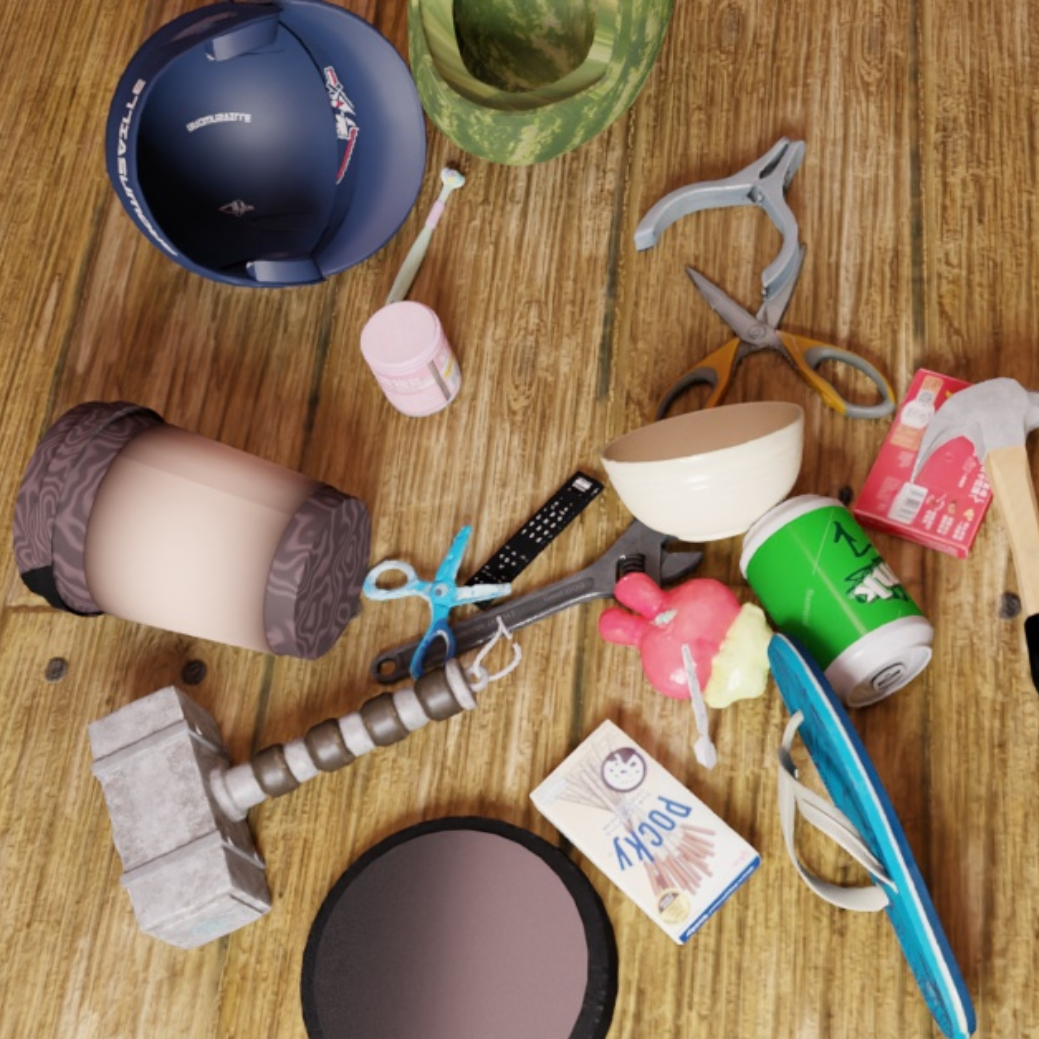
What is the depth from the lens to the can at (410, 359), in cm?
124.1
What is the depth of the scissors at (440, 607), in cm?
116.5
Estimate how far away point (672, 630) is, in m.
1.084
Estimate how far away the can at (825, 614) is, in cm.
107.3
